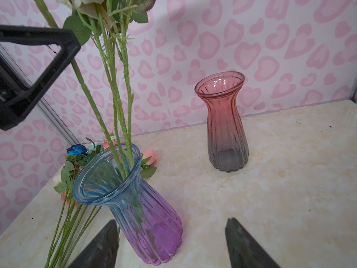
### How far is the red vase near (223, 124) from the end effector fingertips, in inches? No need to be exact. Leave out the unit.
11

